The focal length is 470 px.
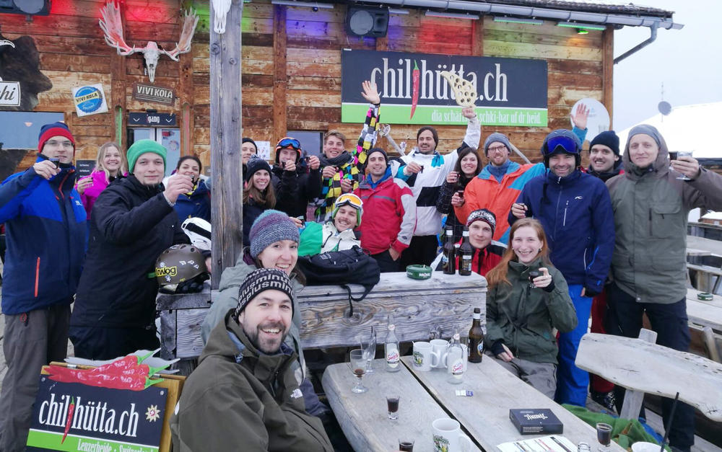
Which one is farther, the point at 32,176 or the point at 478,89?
the point at 478,89

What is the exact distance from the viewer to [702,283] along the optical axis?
6750mm

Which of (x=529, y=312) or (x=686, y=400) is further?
(x=529, y=312)

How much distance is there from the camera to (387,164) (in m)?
5.20

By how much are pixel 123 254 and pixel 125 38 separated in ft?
19.9

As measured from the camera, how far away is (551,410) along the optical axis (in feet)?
7.72

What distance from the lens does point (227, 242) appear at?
3230 millimetres

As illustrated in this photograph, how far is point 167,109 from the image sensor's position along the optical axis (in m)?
7.87

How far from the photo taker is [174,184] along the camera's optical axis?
9.23ft

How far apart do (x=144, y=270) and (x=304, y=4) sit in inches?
249

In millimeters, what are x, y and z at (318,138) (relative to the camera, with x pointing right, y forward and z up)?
(-782, 8555, 1604)

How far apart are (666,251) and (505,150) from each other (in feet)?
5.61

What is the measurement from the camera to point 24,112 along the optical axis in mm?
7531

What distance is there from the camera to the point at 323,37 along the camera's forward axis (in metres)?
8.32

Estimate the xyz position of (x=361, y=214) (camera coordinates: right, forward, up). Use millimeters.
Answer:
(3, 4371, 108)

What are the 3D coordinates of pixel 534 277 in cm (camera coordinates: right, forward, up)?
(124, 337, -37)

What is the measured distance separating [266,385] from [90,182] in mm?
3814

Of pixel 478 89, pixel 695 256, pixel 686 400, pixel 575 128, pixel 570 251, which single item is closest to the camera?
pixel 686 400

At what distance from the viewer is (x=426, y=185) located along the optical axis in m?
5.45

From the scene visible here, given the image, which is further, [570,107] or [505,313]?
[570,107]

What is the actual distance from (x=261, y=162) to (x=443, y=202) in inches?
80.4

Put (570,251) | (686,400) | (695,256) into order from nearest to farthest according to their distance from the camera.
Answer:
(686,400) < (570,251) < (695,256)

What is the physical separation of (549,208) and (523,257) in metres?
0.82
